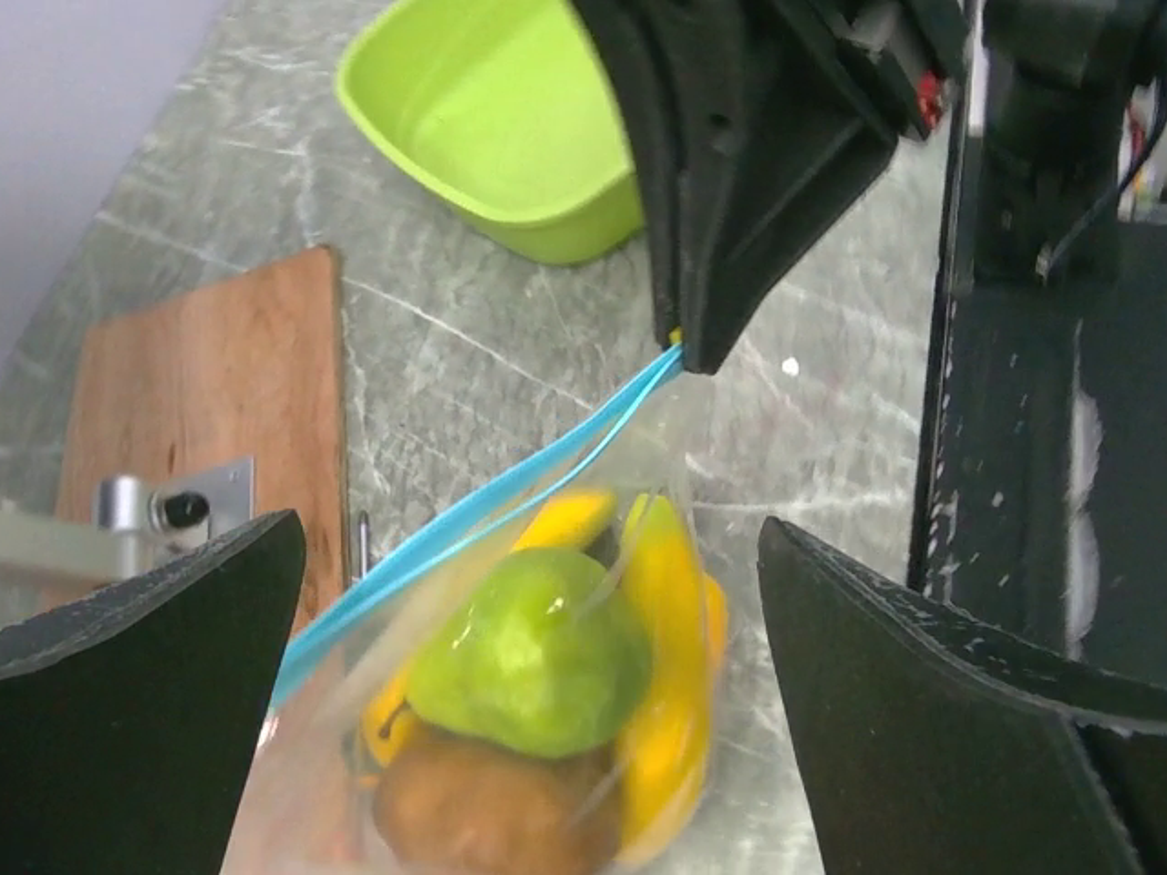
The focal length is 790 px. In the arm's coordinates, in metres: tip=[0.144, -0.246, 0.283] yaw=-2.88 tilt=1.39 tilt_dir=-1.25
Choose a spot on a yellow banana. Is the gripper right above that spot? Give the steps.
Yellow banana: at (677, 677)
Where the gripper would land: (673, 699)
Offset right in the image ≈ 0.002 m
Offset up in the image ≈ 0.008 m
Image right, in the arm's axes = (cos(yaw), sin(yaw)) = (cos(-2.88), sin(-2.88)) = (-0.966, -0.259)
Image up, in the arm's axes = (-sin(yaw), cos(yaw)) = (0.259, -0.966)
Move = offset right × image right + offset up × image up = 0.002 × (-0.966, -0.259) + 0.008 × (0.259, -0.966) = (0.000, -0.008) m
Target = tip + move = (0.144, -0.246) + (0.000, -0.008) = (0.144, -0.254) m
Distance to move = √(0.000² + (-0.008)²) = 0.008 m
Lined up (within 0.02 m)? 0.008 < 0.02, so yes
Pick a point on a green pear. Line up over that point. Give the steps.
Green pear: at (529, 649)
Where the gripper would land: (673, 699)
Offset right in the image ≈ -0.037 m
Offset up in the image ≈ 0.007 m
Image right, in the arm's axes = (cos(yaw), sin(yaw)) = (cos(-2.88), sin(-2.88)) = (-0.966, -0.259)
Image up, in the arm's axes = (-sin(yaw), cos(yaw)) = (0.259, -0.966)
Move = offset right × image right + offset up × image up = -0.037 × (-0.966, -0.259) + 0.007 × (0.259, -0.966) = (0.038, 0.003) m
Target = tip + move = (0.144, -0.246) + (0.038, 0.003) = (0.182, -0.243) m
Distance to move = √(0.038² + 0.003²) = 0.038 m
Lined up before moving (within 0.02 m)? 0.038 ≥ 0.02, so no
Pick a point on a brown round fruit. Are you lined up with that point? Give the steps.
Brown round fruit: at (475, 813)
Where the gripper would land: (673, 699)
Offset right in the image ≈ -0.065 m
Offset up in the image ≈ -0.041 m
Image right, in the arm's axes = (cos(yaw), sin(yaw)) = (cos(-2.88), sin(-2.88)) = (-0.966, -0.259)
Image up, in the arm's axes = (-sin(yaw), cos(yaw)) = (0.259, -0.966)
Move = offset right × image right + offset up × image up = -0.065 × (-0.966, -0.259) + (-0.041) × (0.259, -0.966) = (0.052, 0.056) m
Target = tip + move = (0.144, -0.246) + (0.052, 0.056) = (0.196, -0.190) m
Distance to move = √(0.052² + 0.056²) = 0.076 m
Lined up (within 0.02 m)? 0.076 ≥ 0.02, so no
